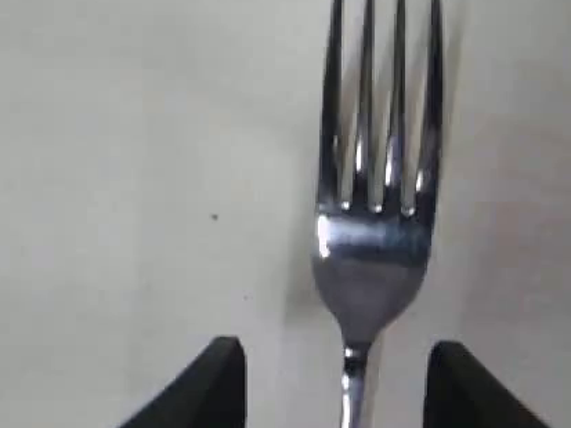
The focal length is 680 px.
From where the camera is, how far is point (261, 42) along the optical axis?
0.142 m

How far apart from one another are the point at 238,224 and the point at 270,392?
4.1 centimetres

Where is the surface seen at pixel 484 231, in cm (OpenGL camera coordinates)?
(4.2, -0.4, -14.1)

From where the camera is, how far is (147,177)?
155mm

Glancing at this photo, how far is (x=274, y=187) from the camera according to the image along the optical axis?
0.488ft

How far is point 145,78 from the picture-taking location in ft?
0.491

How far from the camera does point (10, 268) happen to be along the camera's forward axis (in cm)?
16.7

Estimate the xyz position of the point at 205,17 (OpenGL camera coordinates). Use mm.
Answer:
(-17, 41, -144)

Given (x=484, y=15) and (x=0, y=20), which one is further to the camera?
(x=0, y=20)

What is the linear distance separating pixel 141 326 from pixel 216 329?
0.018m

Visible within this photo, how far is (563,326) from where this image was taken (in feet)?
0.468

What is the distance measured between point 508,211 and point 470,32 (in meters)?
0.037

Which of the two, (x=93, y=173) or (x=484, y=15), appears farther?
(x=93, y=173)

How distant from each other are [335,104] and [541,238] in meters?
0.051

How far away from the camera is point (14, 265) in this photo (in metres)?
0.166

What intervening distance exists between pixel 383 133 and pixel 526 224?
0.115ft

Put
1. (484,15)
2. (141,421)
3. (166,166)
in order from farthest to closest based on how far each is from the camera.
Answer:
(166,166) > (484,15) > (141,421)

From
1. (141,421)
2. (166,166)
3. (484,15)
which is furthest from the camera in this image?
(166,166)

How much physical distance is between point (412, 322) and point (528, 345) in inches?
0.99

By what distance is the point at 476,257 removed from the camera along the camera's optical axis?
0.143 metres

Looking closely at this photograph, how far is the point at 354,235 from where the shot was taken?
146 millimetres

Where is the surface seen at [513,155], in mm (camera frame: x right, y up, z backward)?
(46, 12, -137)

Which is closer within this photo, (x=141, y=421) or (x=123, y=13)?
(x=141, y=421)
